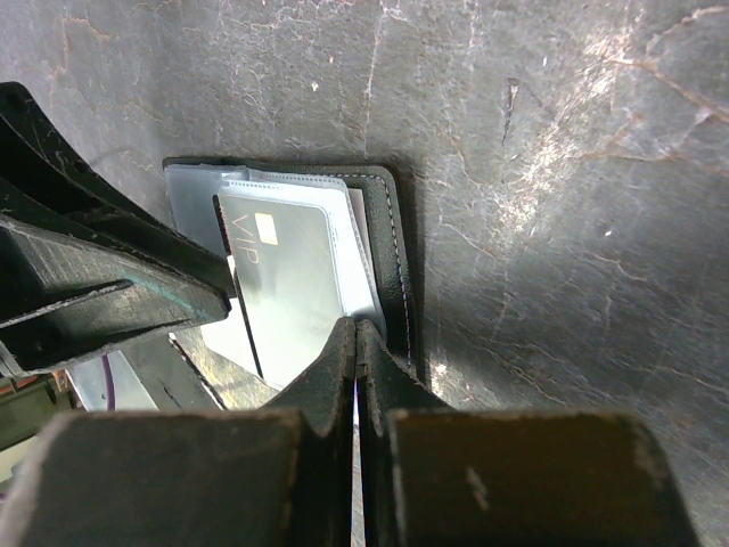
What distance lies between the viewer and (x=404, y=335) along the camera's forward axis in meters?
0.138

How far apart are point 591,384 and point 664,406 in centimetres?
1.5

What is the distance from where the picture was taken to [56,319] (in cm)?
17.2

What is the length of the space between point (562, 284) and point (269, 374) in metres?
0.138

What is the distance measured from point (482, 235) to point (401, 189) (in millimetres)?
27

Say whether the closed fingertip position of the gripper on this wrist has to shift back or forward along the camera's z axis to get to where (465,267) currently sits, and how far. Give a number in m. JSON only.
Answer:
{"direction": "back", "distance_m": 0.031}

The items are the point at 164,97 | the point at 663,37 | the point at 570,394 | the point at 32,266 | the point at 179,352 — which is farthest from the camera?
the point at 179,352

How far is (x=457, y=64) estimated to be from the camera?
0.335 ft

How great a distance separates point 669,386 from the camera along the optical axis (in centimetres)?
9.2

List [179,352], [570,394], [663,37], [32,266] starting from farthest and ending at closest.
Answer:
[179,352]
[32,266]
[570,394]
[663,37]

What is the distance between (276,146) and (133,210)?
0.068 m

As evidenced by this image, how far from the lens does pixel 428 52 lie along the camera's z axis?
10.6cm

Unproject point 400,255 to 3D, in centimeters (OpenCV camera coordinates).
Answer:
(1.1, -0.6, 12.8)

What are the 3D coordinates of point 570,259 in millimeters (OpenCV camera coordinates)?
(46, -4, 98)

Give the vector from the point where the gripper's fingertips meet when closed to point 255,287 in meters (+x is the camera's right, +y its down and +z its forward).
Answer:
(-0.041, -0.013, 0.030)

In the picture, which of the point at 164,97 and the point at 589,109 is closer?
the point at 589,109

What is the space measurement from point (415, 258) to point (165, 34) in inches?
6.10

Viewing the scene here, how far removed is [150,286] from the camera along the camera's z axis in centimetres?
16.5

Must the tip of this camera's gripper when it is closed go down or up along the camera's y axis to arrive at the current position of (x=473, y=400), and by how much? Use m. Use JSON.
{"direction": "down", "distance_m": 0.019}

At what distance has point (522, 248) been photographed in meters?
0.105

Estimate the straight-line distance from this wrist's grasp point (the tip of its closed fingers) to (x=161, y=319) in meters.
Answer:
0.080

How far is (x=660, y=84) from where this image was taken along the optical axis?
0.077 metres

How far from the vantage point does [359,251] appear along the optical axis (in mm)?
131

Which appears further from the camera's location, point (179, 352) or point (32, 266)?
point (179, 352)

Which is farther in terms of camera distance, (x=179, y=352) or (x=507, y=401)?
(x=179, y=352)

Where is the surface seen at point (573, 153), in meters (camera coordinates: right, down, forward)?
(0.043, -0.025, 0.091)

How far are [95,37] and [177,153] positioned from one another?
3.85 inches
